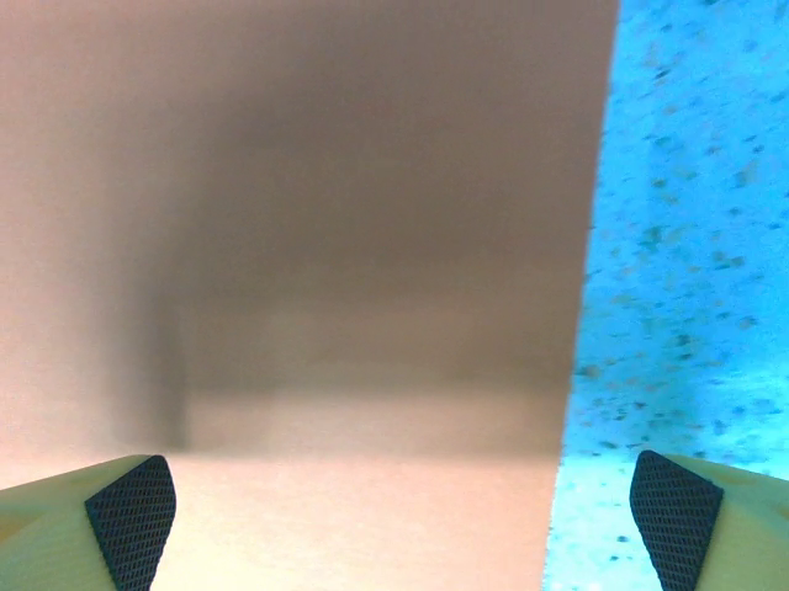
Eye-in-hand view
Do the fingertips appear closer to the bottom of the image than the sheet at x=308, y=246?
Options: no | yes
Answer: yes
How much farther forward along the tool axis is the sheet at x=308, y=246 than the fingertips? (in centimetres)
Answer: 1.9 cm.
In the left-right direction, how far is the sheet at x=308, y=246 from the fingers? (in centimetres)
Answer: 1.8 cm left.
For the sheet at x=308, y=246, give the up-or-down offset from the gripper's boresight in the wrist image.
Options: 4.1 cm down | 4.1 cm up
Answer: 4.1 cm up
